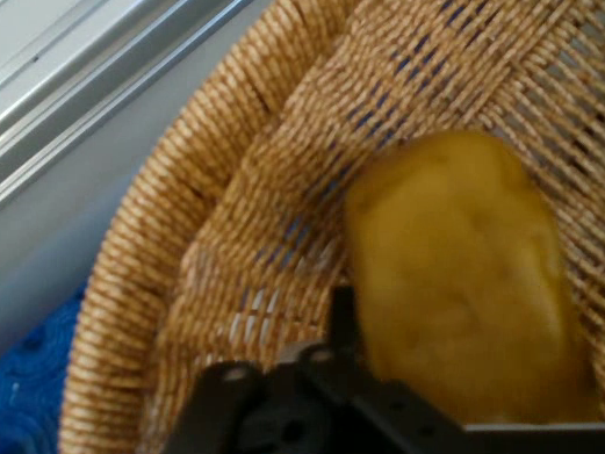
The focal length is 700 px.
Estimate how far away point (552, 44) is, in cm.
21.7
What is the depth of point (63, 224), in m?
0.345
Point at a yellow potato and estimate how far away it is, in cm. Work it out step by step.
Location: (465, 274)
Edge pixels: (357, 315), (563, 266)
Span in pixels = √((563 − 357)² + (315 − 266)²) = 212 px
True span ≈ 4.9 cm
Distance from the camera = focal length × true span ÷ span in pixels = 700 × 4.9 ÷ 212 = 16.2 cm
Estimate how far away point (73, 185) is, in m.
0.328
